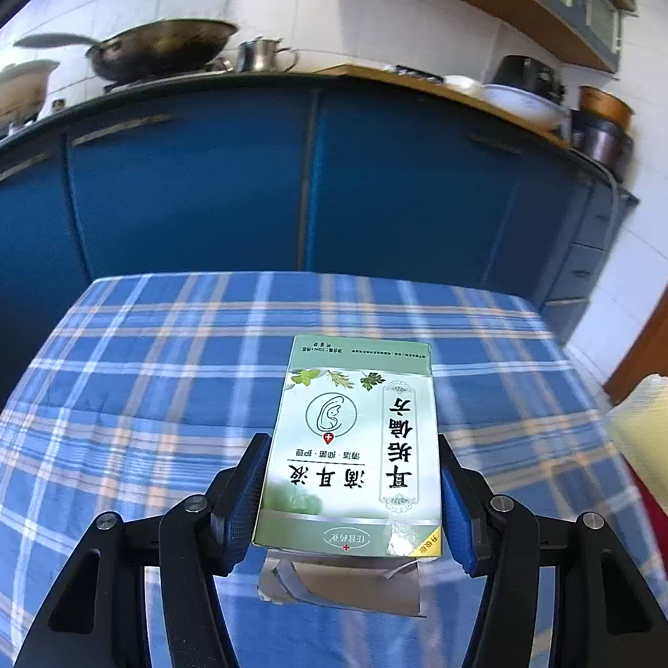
<question>Determine whether the pale green medicine carton is wider than 4in. Return a boolean.</question>
<answer>False</answer>
<question>How do the pale green medicine carton and the worktop compare, which is closer to the camera?</question>
<answer>The pale green medicine carton sits closer.</answer>
<question>Could you tell me how far apart the worktop at column 150, row 376 and the pale green medicine carton at column 354, row 444 really are?</question>
<answer>Approximately 7.9in.</answer>
